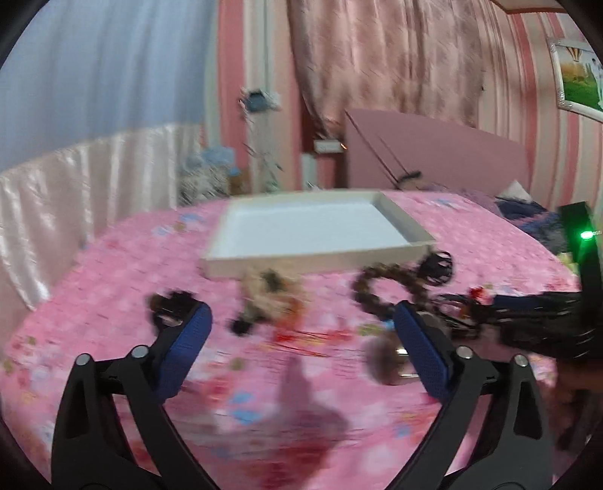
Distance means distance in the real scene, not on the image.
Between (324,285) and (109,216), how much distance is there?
58.9 centimetres

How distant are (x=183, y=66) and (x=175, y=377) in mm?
892

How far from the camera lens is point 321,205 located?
49.9 cm

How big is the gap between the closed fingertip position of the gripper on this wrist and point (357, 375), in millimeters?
98

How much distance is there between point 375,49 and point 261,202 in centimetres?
120.5

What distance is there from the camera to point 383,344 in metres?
0.193

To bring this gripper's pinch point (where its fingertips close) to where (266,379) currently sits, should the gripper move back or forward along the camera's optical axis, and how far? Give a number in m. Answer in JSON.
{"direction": "forward", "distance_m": 0.037}

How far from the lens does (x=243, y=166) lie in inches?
48.77

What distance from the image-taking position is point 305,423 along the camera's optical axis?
13.1 cm

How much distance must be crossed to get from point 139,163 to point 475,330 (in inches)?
33.11

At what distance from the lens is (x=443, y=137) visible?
1202mm

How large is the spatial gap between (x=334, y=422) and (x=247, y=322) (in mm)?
128

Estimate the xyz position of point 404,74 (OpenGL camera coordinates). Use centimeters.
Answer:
(61.9, 99.3, -102.7)

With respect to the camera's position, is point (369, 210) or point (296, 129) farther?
point (296, 129)

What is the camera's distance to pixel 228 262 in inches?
10.88

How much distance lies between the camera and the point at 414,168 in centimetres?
122.6

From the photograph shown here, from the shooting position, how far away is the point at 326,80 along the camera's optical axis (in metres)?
1.044

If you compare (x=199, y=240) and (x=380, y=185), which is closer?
(x=199, y=240)

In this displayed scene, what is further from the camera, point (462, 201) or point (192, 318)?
point (462, 201)

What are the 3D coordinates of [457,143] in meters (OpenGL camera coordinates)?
(1.069, 0.659, -1.220)

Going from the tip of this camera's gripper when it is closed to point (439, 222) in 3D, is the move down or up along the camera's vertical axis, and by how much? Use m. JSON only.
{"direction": "up", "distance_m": 0.071}

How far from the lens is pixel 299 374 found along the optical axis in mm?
172

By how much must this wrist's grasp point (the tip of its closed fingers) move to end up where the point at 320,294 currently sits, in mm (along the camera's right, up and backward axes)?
(23, -27, -134)

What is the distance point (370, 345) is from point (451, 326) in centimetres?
8.8

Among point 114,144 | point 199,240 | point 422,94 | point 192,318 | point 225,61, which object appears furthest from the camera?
point 422,94

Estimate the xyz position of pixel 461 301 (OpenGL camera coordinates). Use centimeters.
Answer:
(18.8, -7.1, -21.8)

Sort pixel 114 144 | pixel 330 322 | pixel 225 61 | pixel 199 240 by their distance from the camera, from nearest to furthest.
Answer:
pixel 330 322, pixel 199 240, pixel 114 144, pixel 225 61
